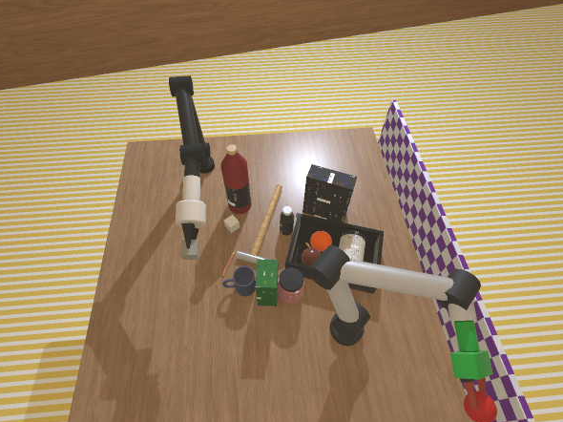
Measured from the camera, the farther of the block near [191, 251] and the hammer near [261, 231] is the hammer.
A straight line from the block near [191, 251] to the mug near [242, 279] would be 0.31 m long.
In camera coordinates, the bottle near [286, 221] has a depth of 1.21 m.
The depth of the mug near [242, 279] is 1.18 m.
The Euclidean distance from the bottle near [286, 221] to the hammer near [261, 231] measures 0.11 m.
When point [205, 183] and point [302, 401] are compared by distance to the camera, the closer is point [302, 401].
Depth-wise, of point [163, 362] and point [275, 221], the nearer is point [163, 362].
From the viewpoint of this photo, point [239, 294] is 1.15 m away.
